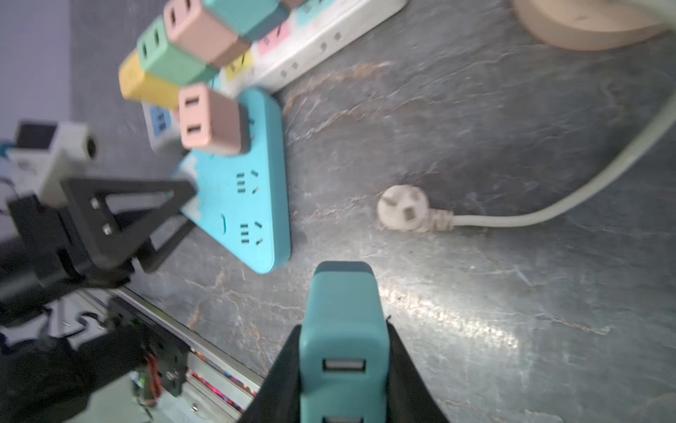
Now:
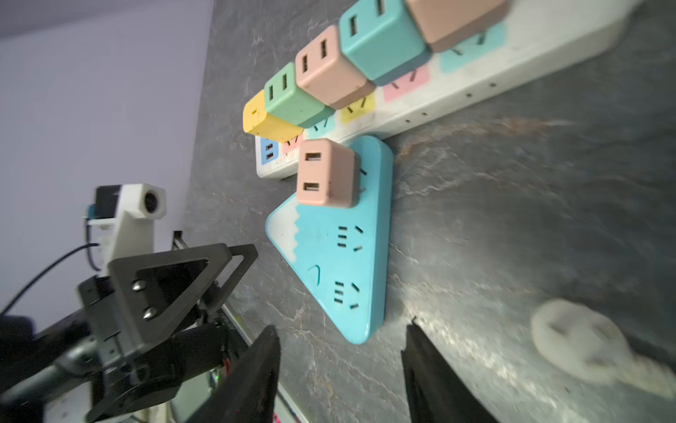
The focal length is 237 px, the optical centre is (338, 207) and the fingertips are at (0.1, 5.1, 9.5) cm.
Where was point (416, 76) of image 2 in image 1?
[281, 31]
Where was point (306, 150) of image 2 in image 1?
[184, 96]
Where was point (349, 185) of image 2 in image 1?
[236, 131]
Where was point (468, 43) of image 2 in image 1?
[313, 1]
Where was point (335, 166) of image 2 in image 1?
[215, 109]
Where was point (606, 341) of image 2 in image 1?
[415, 202]
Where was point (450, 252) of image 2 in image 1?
[332, 179]
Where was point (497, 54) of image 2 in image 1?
[332, 8]
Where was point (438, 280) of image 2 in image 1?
[326, 204]
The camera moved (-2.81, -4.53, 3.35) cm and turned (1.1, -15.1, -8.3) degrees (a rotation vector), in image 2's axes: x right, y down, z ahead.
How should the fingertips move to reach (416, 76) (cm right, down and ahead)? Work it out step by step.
In image 1: (281, 31)
Lens distortion: small
With the camera's turn undone = (281, 31) rotated by (-1.1, 15.1, 8.3) degrees = (369, 39)
Shift in x = 369 - 416 = -47 px
Pixels from centre = 369 - 338 = 31 px
Depth = (focal length · move right - pixels from centre · move ahead) / shift = (237 · (-2.81) - 31 · 3.35) / (-47) = (-665.97 - 103.85) / (-47) = -769.82 / (-47) = 16.4 cm
Right of the camera ≈ 5.4 cm
Down from the camera ≈ -8.4 cm
Offset = (right, down, depth) - fingertips = (5.4, -8.4, 16.4) - (0.1, 5.1, 9.5) = (5.3, -13.5, 6.9) cm
Between the fingers? no
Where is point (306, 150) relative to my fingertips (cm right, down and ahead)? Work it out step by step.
In image 1: (184, 96)
Lens distortion: small, but non-square pixels can throw off triangulation
Depth ≈ 15.6 cm
Right of the camera ≈ -2.1 cm
Down from the camera ≈ -3.5 cm
Offset = (right, down, depth) - fingertips = (-2.1, -3.5, 15.6) - (0.1, 5.1, 9.5) = (-2.2, -8.6, 6.1) cm
Between the fingers? no
